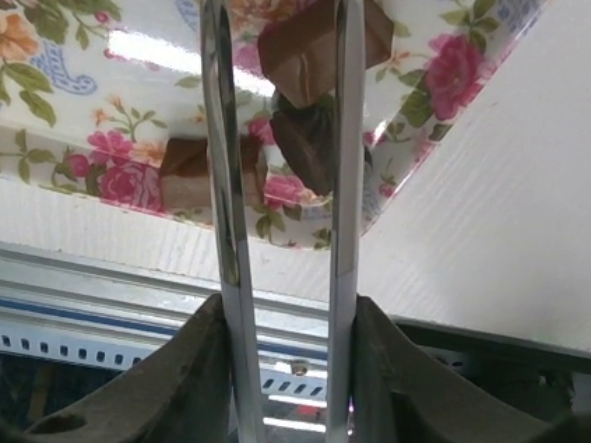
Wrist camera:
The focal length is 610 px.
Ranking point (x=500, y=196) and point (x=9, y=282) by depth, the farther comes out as point (x=9, y=282).
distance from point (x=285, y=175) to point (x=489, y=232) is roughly 9.3 centimetres
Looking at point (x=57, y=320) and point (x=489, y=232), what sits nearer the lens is point (x=489, y=232).
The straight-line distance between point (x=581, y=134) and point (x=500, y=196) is 3.9 centimetres.
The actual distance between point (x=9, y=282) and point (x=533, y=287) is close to 26.2 centimetres.
